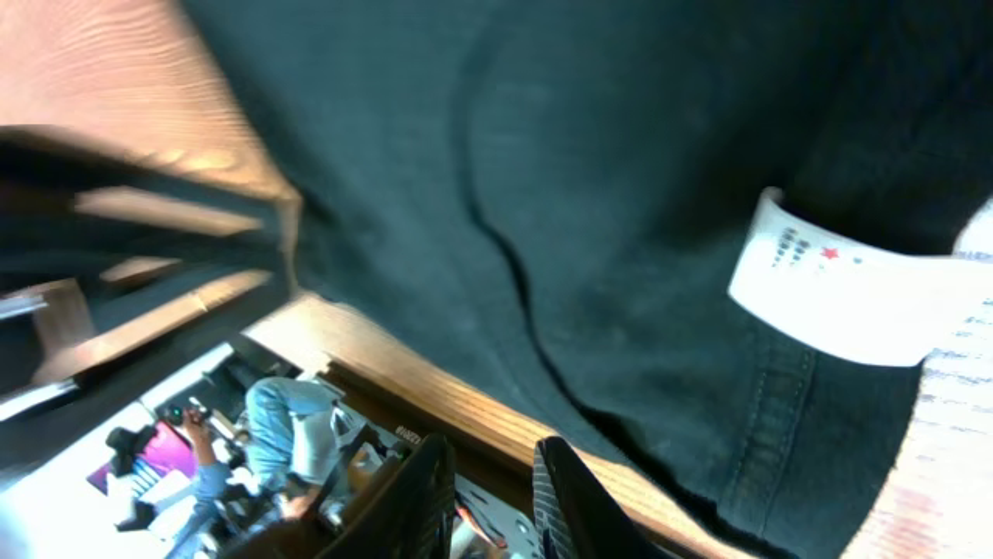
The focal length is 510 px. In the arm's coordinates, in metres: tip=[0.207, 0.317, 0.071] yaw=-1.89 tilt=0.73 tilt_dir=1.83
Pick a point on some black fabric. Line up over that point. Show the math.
Black fabric: at (532, 148)
Where the gripper would land: (662, 241)
Gap right in the image ≈ -0.045 m
Gap up in the image ≈ 0.011 m
Image right, in the arm's axes = (cos(yaw), sin(yaw)) = (cos(-1.89), sin(-1.89)) = (-0.314, -0.949)
Image up, in the arm's axes = (-sin(yaw), cos(yaw)) = (0.949, -0.314)
Move = gap right × image right + gap up × image up = -0.045 × (-0.314, -0.949) + 0.011 × (0.949, -0.314) = (0.025, 0.039) m
Goal = tip + move = (0.207, 0.317) + (0.025, 0.039) = (0.232, 0.356) m
Length of the move = √(0.025² + 0.039²) = 0.046 m
Already lined up (within 0.02 m)? 0.046 ≥ 0.02, so no
